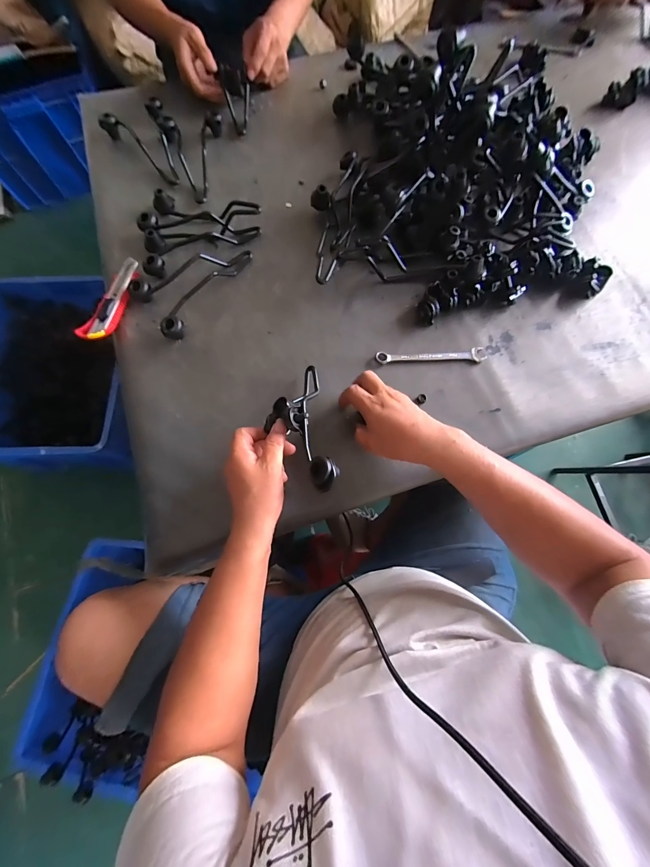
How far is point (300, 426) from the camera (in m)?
0.390
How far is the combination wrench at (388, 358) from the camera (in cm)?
50.2
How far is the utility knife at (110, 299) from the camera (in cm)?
50.7
